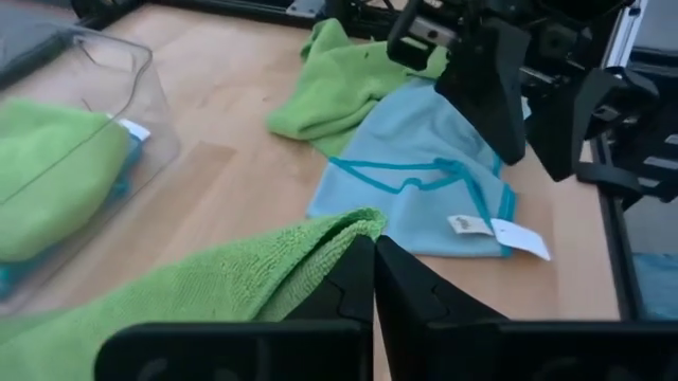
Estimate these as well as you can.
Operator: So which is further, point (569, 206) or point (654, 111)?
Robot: Point (654, 111) is the more distant one.
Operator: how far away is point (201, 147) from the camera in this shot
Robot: I'd say 38.2 cm.
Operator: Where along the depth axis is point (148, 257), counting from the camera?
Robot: It's about 29.6 cm away.
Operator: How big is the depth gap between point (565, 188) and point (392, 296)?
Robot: 26.8 cm behind.
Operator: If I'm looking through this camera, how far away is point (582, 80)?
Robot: 21.2 cm from the camera.
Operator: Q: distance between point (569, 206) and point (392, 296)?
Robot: Straight line: 33.1 cm.
